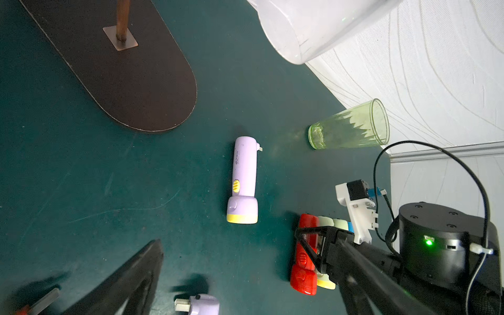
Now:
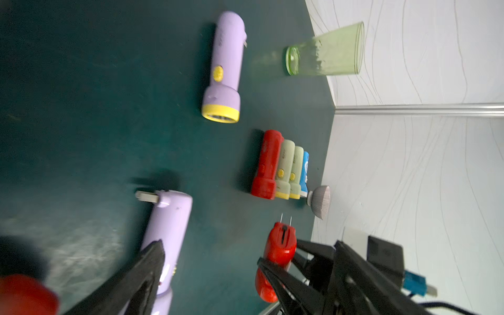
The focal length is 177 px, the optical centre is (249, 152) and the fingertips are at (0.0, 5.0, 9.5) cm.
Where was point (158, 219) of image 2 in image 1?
out of view
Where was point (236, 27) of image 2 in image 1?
[247, 146]
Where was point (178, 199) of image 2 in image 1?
[206, 308]
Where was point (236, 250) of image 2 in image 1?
out of view
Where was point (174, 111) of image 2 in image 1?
[204, 223]
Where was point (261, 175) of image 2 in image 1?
[298, 264]
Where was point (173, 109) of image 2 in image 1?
[204, 222]
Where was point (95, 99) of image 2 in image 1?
[149, 232]
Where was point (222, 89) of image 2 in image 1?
[239, 200]
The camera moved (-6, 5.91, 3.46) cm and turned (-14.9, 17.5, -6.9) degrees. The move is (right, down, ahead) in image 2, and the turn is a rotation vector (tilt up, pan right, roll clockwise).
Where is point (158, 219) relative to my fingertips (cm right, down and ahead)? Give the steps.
In image 1: out of view, so can't triangulate
Depth ~ 17.0 cm
Right of the camera ~ -8.8 cm
Down from the camera ~ 6.1 cm
From the fingertips = (right, down, depth) - fingertips = (-8.8, 6.1, 17.0) - (0.0, 5.0, 9.5) = (-8.8, 1.1, 7.5) cm
Between the fingers? no
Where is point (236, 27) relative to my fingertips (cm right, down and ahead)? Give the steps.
In image 1: (247, 146)
Lens distortion: small, but non-square pixels can throw off triangulation
Depth ~ 21.3 cm
Right of the camera ~ -1.6 cm
Down from the camera ~ -14.1 cm
From the fingertips = (right, down, depth) - fingertips = (-1.6, -14.1, 21.3) - (0.0, 5.0, 9.5) = (-1.6, -19.1, 11.8) cm
Between the fingers? no
